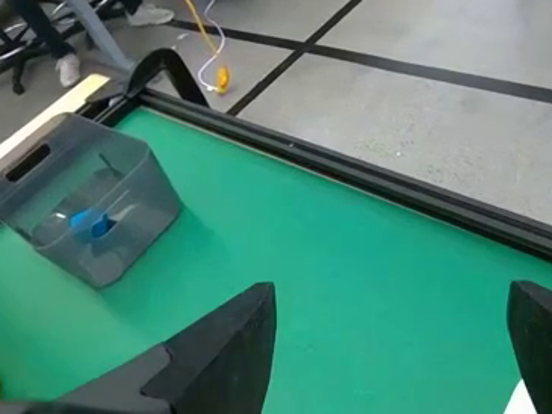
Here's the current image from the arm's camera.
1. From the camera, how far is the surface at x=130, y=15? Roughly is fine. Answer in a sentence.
From the viewpoint of this photo, the surface at x=130, y=15 is 2.9 m away.
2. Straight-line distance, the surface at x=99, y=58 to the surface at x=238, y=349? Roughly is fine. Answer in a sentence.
Measured in 3D, the distance from the surface at x=99, y=58 to the surface at x=238, y=349 is 2.8 m.
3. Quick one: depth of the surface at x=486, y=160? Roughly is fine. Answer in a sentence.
In camera coordinates, the surface at x=486, y=160 has a depth of 1.4 m.
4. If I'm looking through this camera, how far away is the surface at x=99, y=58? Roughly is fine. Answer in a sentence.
The surface at x=99, y=58 is at a depth of 2.6 m.
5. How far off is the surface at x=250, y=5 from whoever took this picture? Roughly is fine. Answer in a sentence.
The depth of the surface at x=250, y=5 is 2.7 m.
